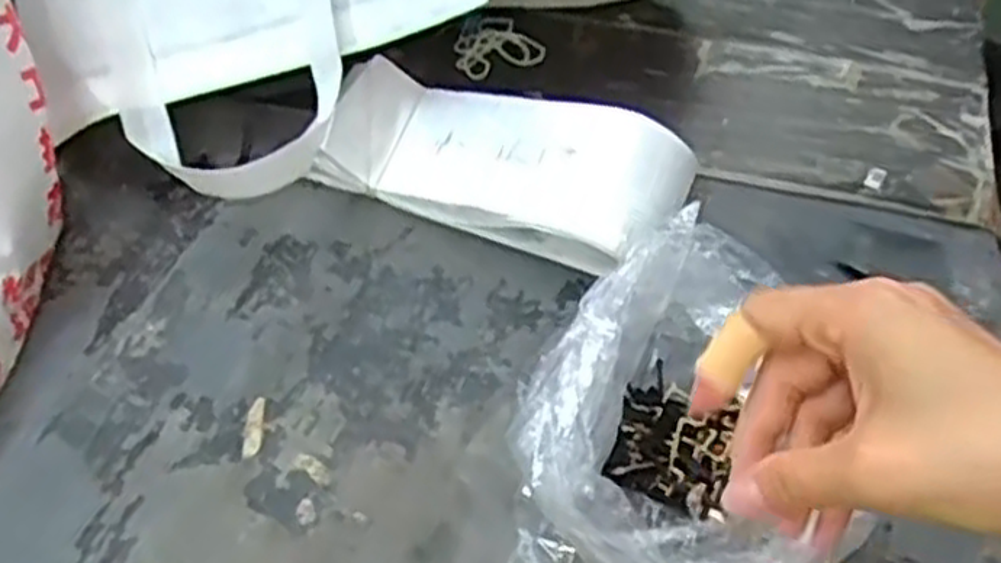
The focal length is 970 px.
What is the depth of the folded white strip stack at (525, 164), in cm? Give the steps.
Opposite edges: (339, 93), (681, 207)
True span ≈ 18.6 cm
Span in the image = √((681 - 339)² + (207 - 93)²) = 360 px
Distance from the camera = focal length × true span / span in the image = 970 × 18.6 / 360 = 50.1 cm
